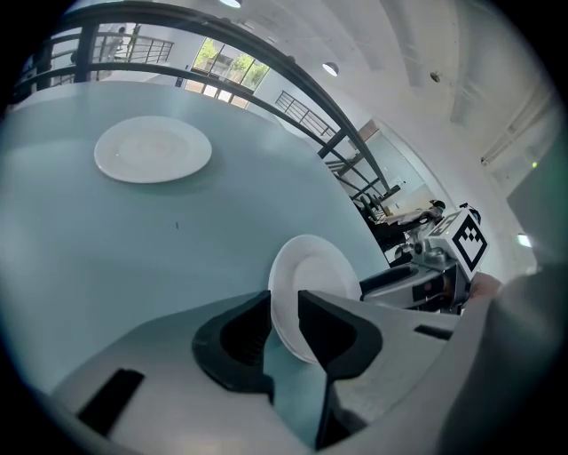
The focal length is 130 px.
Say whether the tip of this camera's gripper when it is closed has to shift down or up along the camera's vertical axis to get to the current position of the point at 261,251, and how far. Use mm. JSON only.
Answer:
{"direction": "up", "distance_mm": 24}

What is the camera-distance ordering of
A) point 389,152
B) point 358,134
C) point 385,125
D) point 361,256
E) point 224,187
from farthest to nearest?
point 389,152
point 385,125
point 358,134
point 361,256
point 224,187

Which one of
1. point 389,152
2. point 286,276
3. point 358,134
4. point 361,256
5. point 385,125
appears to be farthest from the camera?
point 389,152

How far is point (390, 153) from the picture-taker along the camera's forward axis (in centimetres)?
429.6

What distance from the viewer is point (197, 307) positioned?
0.279 ft

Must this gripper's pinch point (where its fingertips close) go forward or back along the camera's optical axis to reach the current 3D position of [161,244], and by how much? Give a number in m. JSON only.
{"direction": "back", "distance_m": 0.020}

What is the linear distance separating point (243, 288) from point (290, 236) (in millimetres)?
101

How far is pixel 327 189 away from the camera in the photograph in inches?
16.18

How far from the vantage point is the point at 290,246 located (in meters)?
0.151

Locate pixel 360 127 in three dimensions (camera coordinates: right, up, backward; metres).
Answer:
(2.642, 3.488, -3.763)

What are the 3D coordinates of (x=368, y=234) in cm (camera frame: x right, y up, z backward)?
(32.2, -3.2, -47.5)

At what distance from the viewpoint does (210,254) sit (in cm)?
11.5

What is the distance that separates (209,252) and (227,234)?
0.094ft

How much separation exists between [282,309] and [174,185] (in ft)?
0.569

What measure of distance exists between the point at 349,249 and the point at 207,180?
1.001 feet

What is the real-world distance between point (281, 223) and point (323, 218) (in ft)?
0.431

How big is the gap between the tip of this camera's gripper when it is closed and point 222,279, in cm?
6.6

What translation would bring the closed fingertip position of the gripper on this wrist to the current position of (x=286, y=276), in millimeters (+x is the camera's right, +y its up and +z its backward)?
(-8, 0, -26)

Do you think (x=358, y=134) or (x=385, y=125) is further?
(x=385, y=125)

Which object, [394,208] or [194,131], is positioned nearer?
[194,131]

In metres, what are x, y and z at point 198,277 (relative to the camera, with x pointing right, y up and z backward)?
(-0.074, -0.044, -0.099)

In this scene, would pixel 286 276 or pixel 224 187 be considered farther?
pixel 224 187

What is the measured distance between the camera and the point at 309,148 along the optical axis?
23.13 inches

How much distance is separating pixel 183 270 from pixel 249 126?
0.387 metres

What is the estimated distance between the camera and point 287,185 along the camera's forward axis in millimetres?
269

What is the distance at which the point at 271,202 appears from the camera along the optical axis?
0.208m

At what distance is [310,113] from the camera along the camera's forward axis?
472.0 cm
